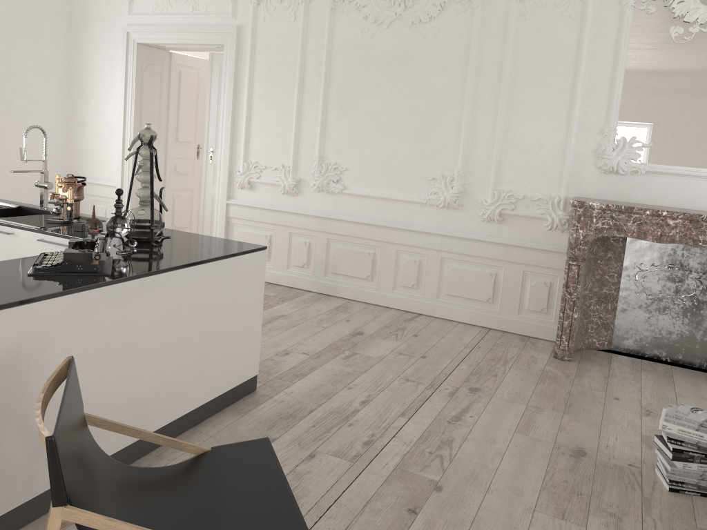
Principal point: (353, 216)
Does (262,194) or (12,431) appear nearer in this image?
(12,431)

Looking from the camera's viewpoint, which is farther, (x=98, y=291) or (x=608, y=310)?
(x=608, y=310)

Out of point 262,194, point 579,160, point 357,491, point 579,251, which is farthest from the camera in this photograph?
point 262,194

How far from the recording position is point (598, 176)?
4925 mm

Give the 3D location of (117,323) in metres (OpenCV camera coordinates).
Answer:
(-1.00, 0.45, 2.58)

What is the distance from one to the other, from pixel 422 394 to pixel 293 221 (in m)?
2.75

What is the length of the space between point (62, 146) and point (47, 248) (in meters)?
4.43

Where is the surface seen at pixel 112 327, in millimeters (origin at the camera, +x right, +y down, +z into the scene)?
(-1012, 467, 2559)

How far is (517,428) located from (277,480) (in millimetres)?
1894

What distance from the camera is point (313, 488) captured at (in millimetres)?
2706

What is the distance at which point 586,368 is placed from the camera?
4567 millimetres

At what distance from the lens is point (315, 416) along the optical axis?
11.2 feet

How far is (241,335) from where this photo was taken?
3.46 meters

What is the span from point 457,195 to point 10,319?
3.92 metres

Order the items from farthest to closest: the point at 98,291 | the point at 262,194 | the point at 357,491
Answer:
the point at 262,194 > the point at 357,491 > the point at 98,291

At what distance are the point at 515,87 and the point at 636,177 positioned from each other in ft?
3.98

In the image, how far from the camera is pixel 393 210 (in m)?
5.70

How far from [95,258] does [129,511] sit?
42.9 inches

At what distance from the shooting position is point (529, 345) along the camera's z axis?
501 cm

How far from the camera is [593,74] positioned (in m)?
4.88

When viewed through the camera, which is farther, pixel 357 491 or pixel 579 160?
pixel 579 160

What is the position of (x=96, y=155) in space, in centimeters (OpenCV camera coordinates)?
(-305, -72, 725)

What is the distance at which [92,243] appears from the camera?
9.22ft
